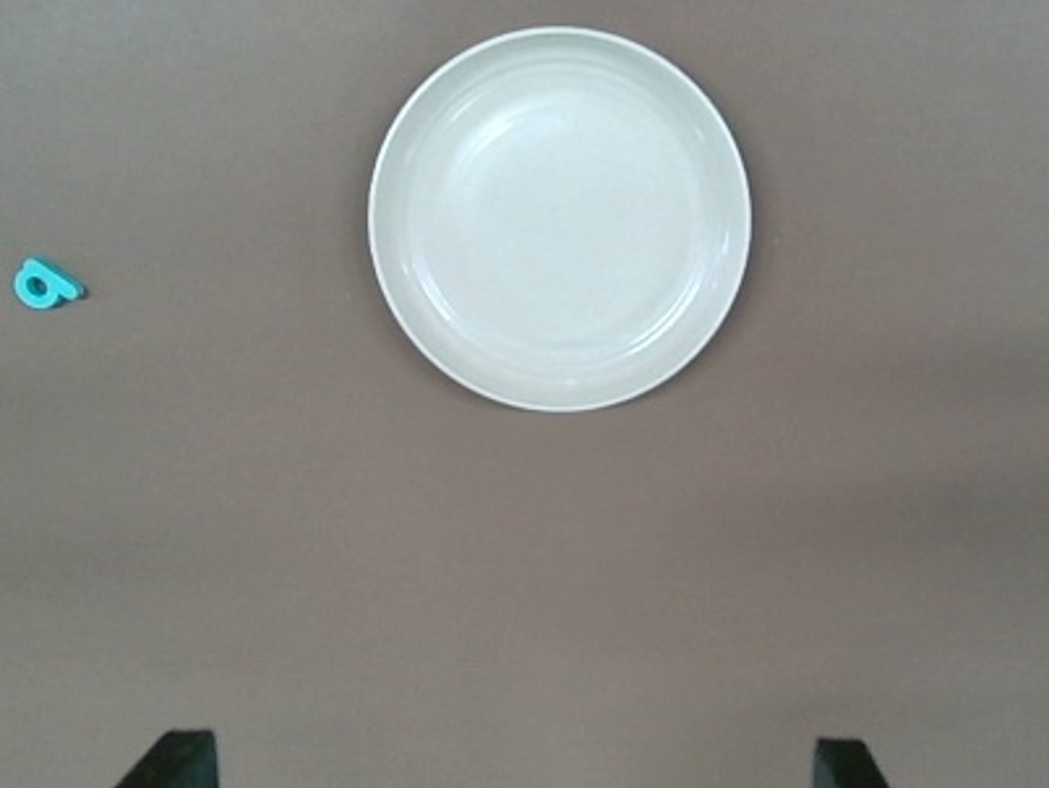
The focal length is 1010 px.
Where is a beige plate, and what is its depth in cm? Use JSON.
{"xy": [559, 220], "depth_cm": 54.5}
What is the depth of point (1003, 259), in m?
0.552
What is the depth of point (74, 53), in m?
0.526
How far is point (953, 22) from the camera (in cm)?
52.0
